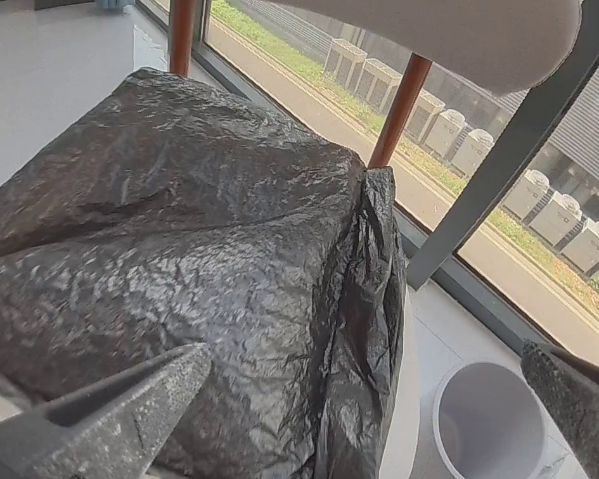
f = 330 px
**Question:** how far is the spot at pixel column 205, row 282 from the spot at pixel column 484, row 341 in real life
I need it in mm.
**Answer:** 840mm

**Question:** Measured from the camera, is the spot at pixel column 57, row 218 farther than the spot at pixel column 189, row 102? Answer yes or no.
**Answer:** no

**Question:** Please report the distance between the lens and the spot at pixel column 584, row 205. I need it in mm.
**Answer:** 571mm

**Question:** What's the range from the camera to the spot at pixel column 402, row 174 (mm)?
**Answer:** 911mm

**Question:** Work out how far the spot at pixel column 205, row 282 is from the camera's viewpoint. I need it in mm.
**Answer:** 215mm

**Question:** Identify whichever of the spot at pixel column 484, row 341 and the spot at pixel column 198, row 225 lies farther from the camera.
**Answer:** the spot at pixel column 484, row 341

